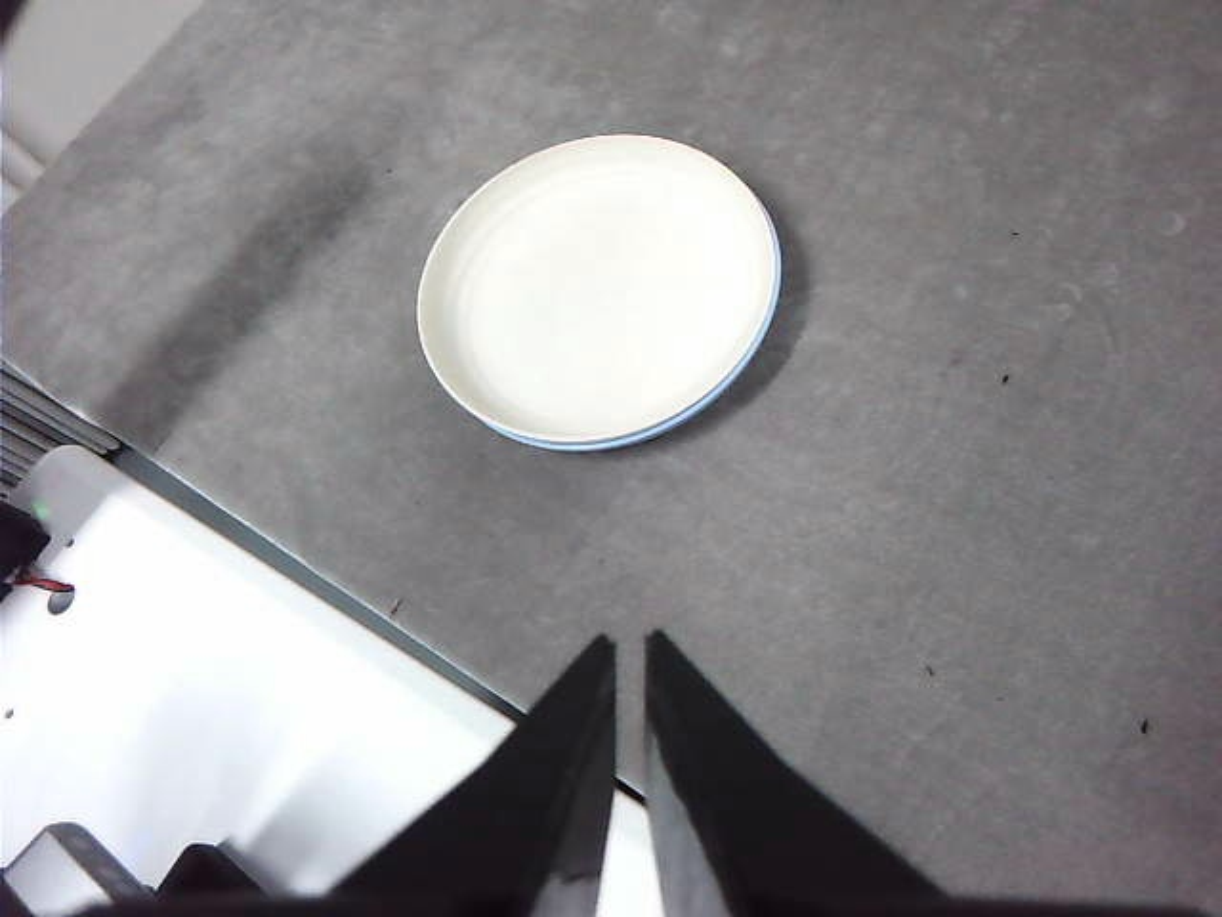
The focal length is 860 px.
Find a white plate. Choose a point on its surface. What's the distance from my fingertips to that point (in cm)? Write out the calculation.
Where the fingertips would meet: at (633, 662), depth ~ 12.3 cm
White plate: at (600, 285), depth ~ 49.8 cm
Ahead = object depth - fingertip depth = 49.8 - 12.3 = 37.5 cm
Right of the fingertips ~ -1.6 cm
Down from the fingertips ~ -12.8 cm
Straight-line distance = sqrt(ahead**2 + right**2 + down**2) = sqrt(37.5**2 + (-1.6)**2 + (-12.8)**2) = 39.7 cm
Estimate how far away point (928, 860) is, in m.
0.342
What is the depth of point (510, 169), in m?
0.524
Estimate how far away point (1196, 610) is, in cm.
35.3
